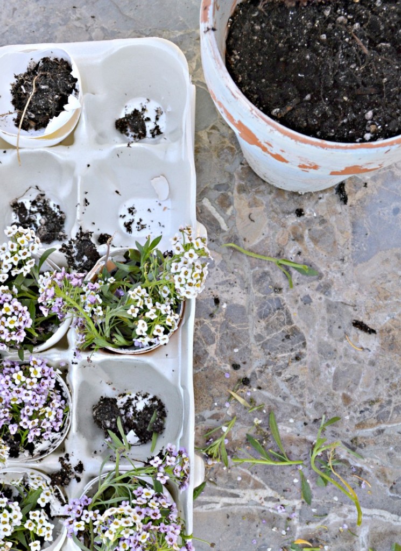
What's the depth of the green stem located at [335, 482] in this frame?
A. 28.6 cm
B. 13.7 cm
A

Give me the range from the camera to the egg carton compartment located at [115, 382].
A. 27.8 cm
B. 9.6 cm
C. 16.4 cm
A

Tell me how wide the soil clump located at [44, 92] is.
2.6 cm

